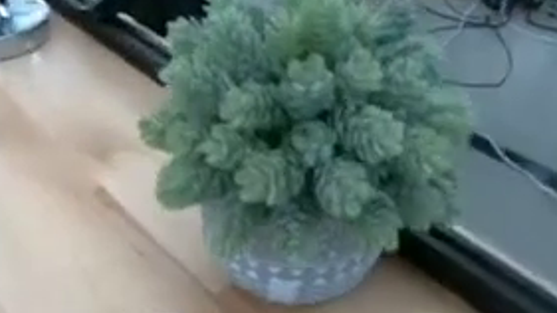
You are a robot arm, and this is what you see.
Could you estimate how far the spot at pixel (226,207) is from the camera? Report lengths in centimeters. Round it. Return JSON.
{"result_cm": 25}
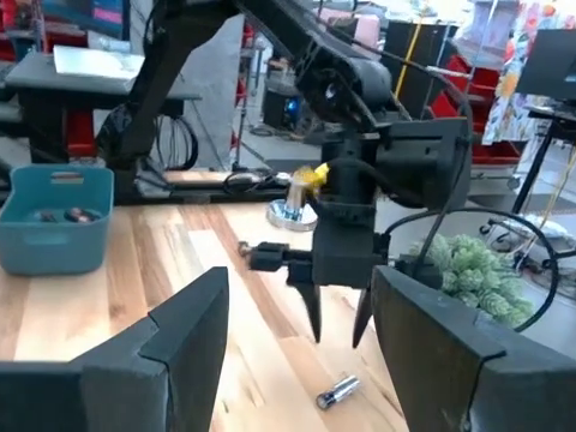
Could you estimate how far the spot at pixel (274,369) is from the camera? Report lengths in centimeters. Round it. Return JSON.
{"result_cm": 41}
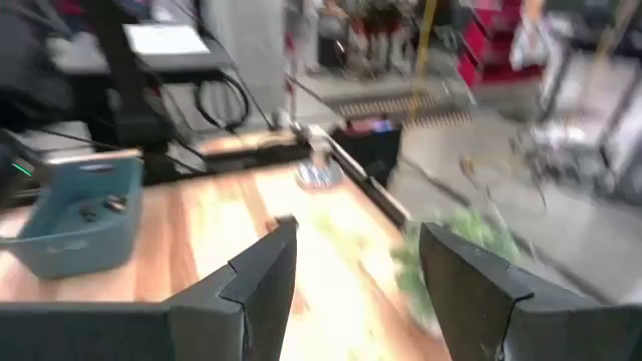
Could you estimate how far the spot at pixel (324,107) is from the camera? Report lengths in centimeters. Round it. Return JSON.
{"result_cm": 352}
